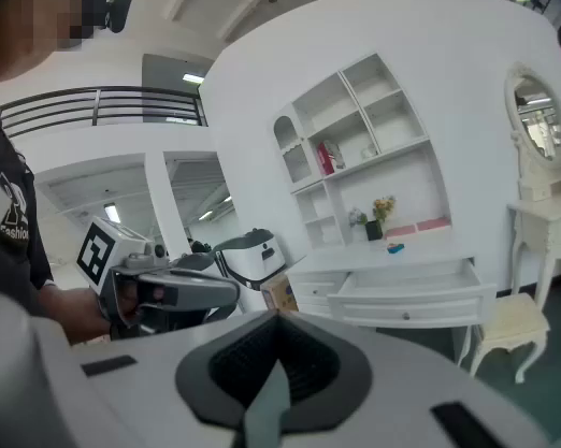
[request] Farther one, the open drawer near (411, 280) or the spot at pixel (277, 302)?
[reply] The spot at pixel (277, 302)
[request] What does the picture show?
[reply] A tilted wide-angle view shows a white desk with shelves and a pulled-out drawer, a vanity with an oval mirror and a stool, and a person at the left holding a gripper device with a black-and-white marker.
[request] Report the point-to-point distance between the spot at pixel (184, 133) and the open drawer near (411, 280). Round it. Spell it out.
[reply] Two hundred seventy-six centimetres
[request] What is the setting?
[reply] It is a bright indoor space with white walls, white furniture and a railed upper level.
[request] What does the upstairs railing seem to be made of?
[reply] The railing seems to be made of dark metal.
